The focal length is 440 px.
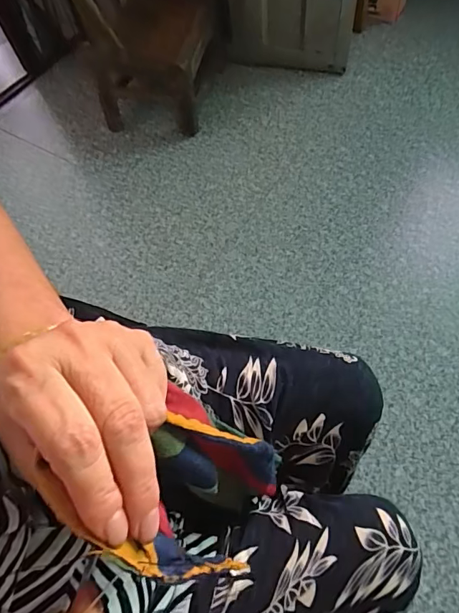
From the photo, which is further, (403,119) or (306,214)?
(403,119)

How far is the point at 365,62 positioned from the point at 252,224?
69.2 centimetres

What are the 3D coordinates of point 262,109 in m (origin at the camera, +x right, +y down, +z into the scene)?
(0.095, -0.539, 1.174)

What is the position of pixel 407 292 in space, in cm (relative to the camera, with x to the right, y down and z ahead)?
(39.4, -3.2, 92.5)

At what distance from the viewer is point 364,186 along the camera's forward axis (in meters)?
1.064

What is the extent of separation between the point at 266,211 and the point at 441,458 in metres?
0.642

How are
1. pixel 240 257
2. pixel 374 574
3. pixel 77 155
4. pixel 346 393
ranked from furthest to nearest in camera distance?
pixel 77 155
pixel 240 257
pixel 346 393
pixel 374 574

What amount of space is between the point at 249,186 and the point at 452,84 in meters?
0.730

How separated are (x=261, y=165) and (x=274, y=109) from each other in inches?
7.84

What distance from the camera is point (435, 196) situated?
1036 millimetres

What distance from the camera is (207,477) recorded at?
0.907 feet

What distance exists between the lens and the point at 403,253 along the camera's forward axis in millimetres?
977

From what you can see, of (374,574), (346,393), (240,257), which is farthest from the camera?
(240,257)

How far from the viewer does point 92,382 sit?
6.79 inches

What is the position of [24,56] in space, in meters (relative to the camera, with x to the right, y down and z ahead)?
(-0.560, -0.694, 1.250)

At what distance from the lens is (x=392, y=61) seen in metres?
1.272

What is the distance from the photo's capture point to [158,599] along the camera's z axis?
0.340 m

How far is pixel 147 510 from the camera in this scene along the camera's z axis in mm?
171

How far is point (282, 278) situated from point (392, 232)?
0.973 feet

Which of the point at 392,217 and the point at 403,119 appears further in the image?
the point at 403,119

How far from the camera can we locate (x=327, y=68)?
4.103 feet

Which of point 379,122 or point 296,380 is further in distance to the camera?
point 379,122

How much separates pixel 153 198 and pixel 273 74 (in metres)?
0.544
